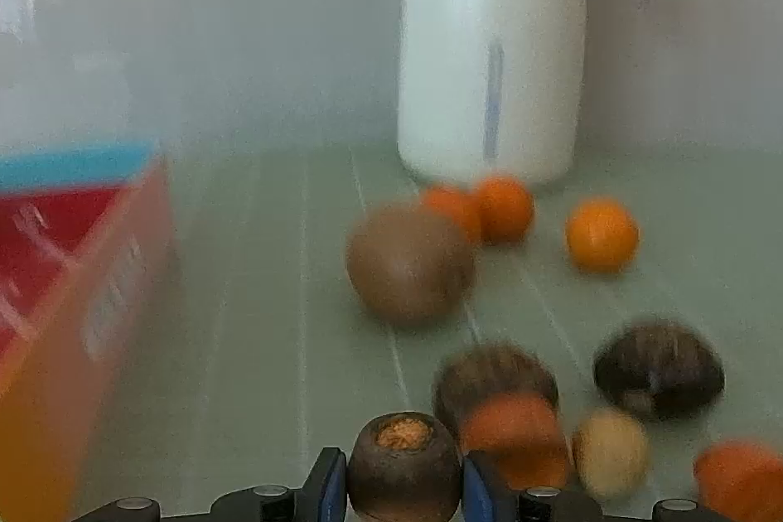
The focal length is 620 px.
To grasp the brown kiwi @ (408, 257), the gripper must open about 2.0 inches.
The camera is separated from the small beige ball @ (611, 447) by 7.0 inches.
The direct distance between the brown kiwi @ (408, 257) and the small beige ball @ (611, 447) works out to 4.5 inches.
Measured from the camera, the brown kiwi @ (408, 257) is 9.8 inches away.
